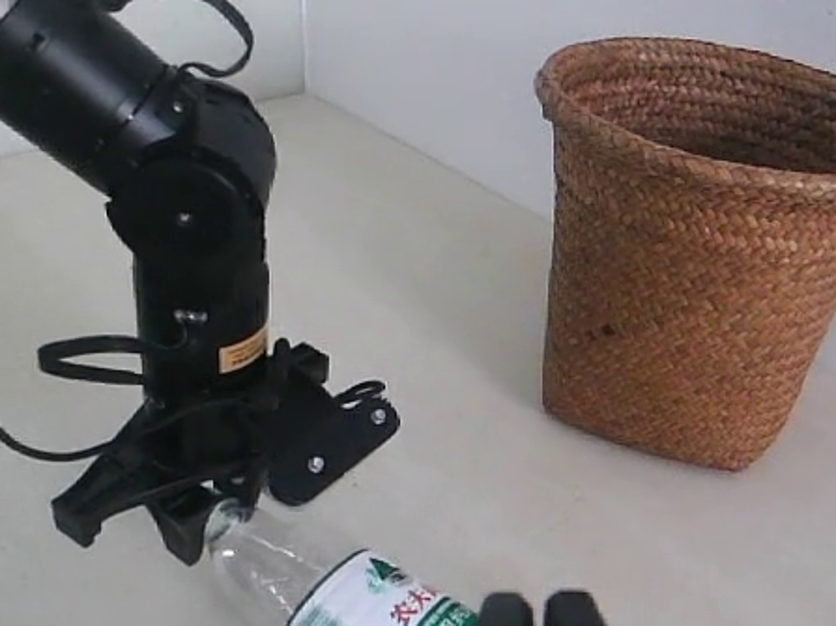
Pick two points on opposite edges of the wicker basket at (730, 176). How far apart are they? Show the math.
Real span ~ 30.7 cm
Edges: (635, 448), (756, 51)
Span in pixels = sqrt((756 - 635)**2 + (448 - 51)**2) = 415 px
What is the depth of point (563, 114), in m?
0.554
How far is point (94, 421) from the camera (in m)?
0.639
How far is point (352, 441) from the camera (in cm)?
44.8
